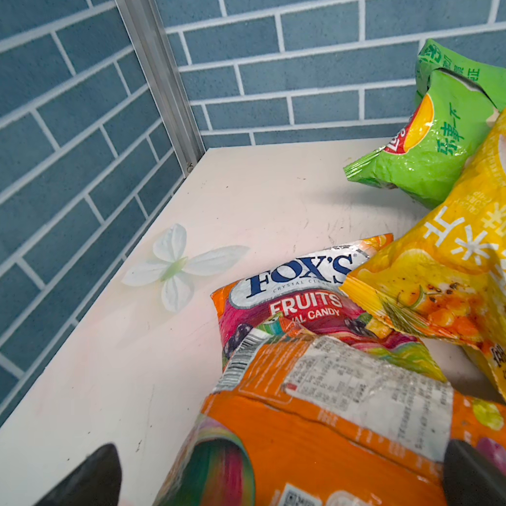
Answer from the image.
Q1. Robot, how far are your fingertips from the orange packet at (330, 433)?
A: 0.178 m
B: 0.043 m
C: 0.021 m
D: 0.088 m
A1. C

